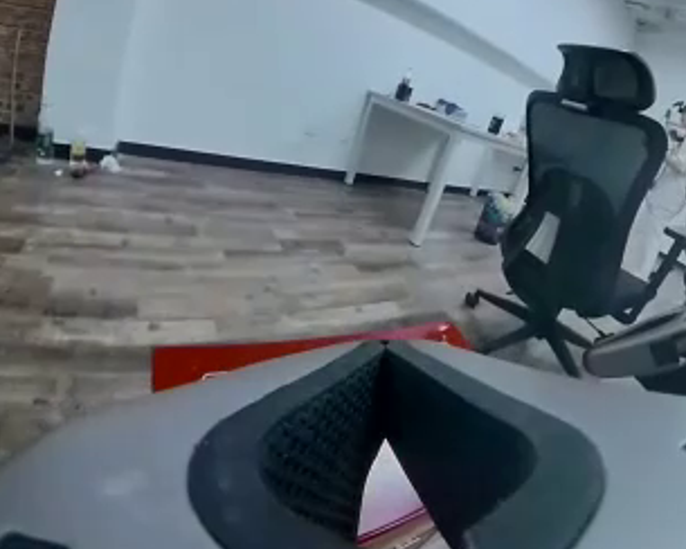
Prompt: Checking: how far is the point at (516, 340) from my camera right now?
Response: Its depth is about 1.26m.

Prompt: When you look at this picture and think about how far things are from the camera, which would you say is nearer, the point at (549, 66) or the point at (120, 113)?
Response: Pretty sure it's the point at (120, 113).

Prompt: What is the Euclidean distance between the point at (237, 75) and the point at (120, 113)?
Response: ~0.72m

